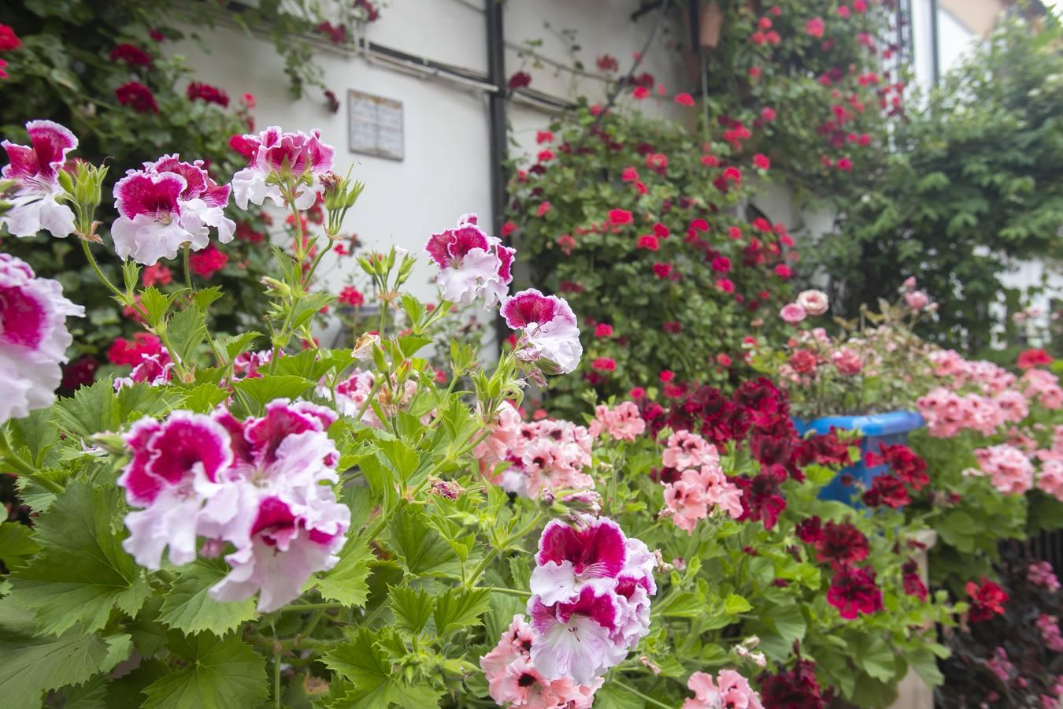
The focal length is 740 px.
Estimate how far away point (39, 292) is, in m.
0.314
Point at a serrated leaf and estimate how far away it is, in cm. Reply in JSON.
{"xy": [79, 566], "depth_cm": 38.7}
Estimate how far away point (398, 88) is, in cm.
167.7
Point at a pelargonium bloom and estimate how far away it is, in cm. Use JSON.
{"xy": [589, 599], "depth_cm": 38.4}
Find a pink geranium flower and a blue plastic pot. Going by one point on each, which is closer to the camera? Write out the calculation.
Pink geranium flower: at (281, 165), depth ≈ 51.0 cm
Blue plastic pot: at (871, 441), depth ≈ 126.8 cm
Depths: 51.0 < 126.8
Closer: pink geranium flower
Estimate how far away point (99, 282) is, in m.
1.127
